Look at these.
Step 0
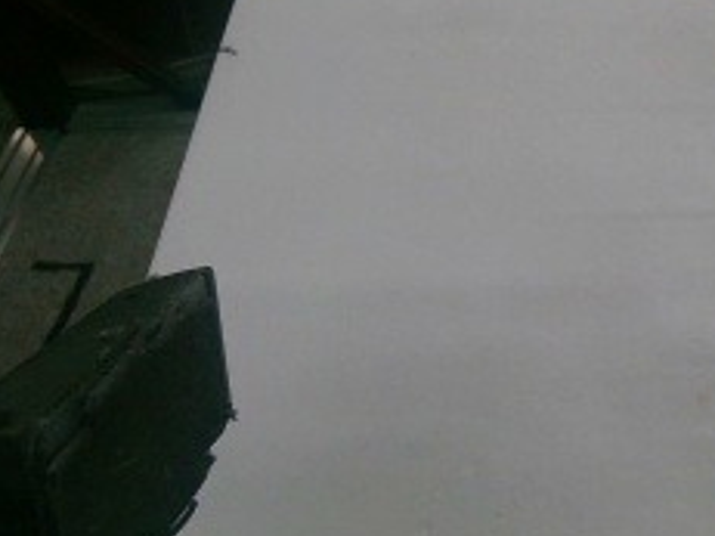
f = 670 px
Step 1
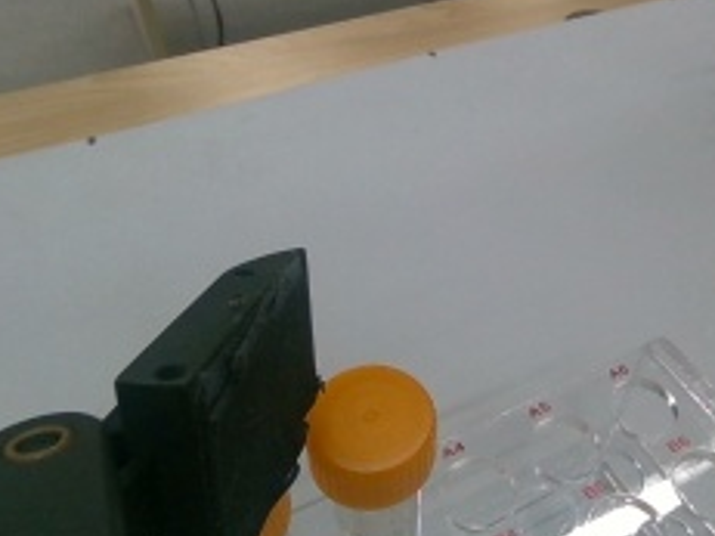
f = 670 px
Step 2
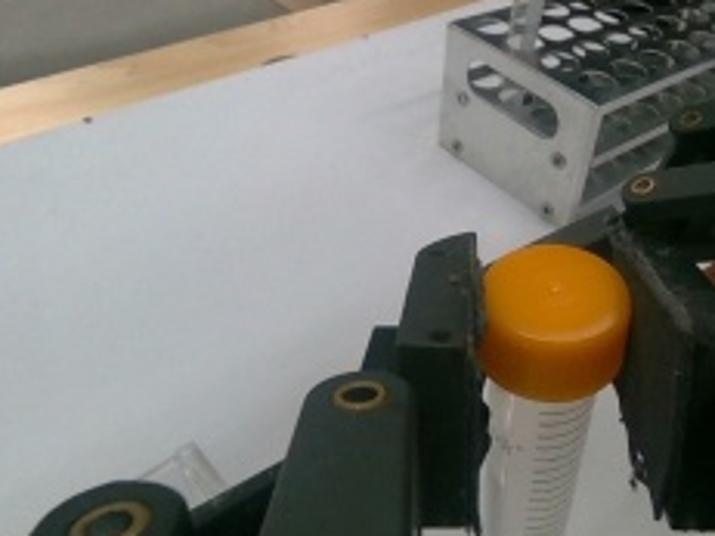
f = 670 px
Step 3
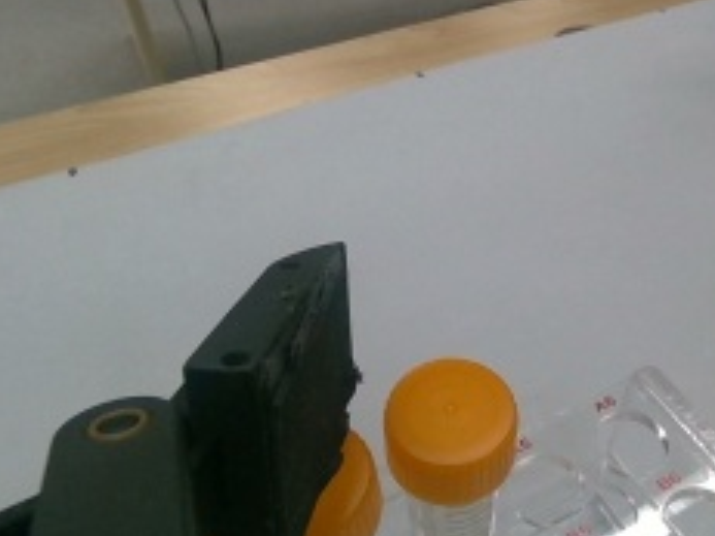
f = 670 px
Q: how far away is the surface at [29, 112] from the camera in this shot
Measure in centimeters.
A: 177
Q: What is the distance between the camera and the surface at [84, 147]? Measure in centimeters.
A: 42
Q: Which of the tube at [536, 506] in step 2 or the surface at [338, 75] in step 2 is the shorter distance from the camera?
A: tube at [536, 506] in step 2
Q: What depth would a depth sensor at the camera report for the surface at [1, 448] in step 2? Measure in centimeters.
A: 25
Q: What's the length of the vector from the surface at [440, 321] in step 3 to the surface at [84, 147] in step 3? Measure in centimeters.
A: 26
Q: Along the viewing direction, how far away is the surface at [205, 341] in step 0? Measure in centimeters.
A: 9
